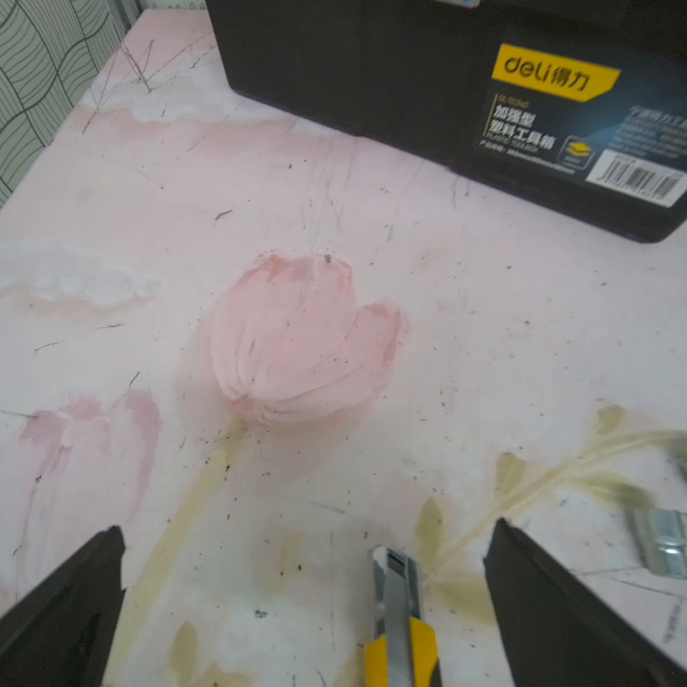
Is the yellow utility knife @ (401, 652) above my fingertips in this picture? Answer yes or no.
no
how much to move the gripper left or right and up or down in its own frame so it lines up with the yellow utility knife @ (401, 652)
3.4 cm to the right, 7.3 cm down
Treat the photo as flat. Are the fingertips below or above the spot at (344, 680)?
above
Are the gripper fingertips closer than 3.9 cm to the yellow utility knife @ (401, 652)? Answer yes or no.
no
